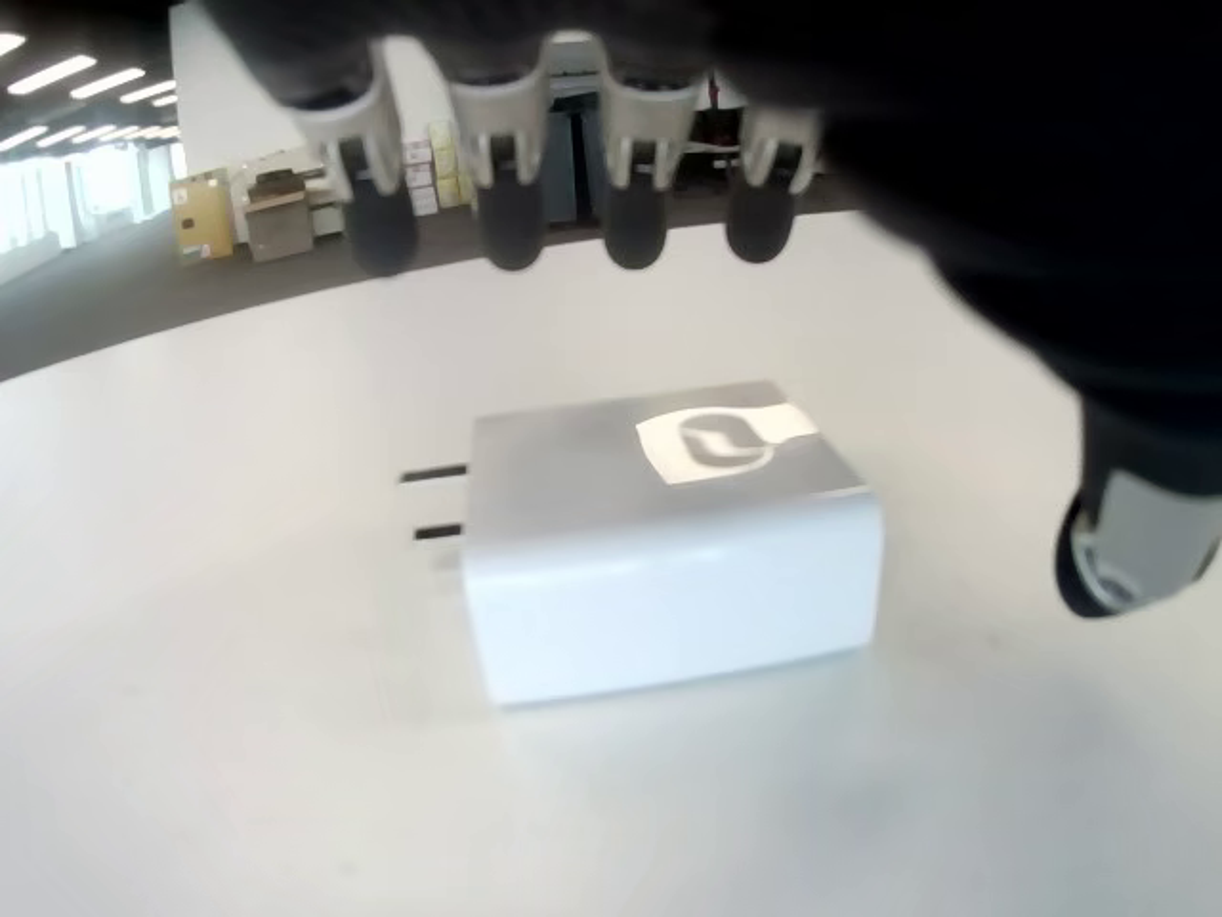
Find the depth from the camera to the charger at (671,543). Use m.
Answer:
0.117 metres, roughly.
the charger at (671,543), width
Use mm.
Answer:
About 64 millimetres.
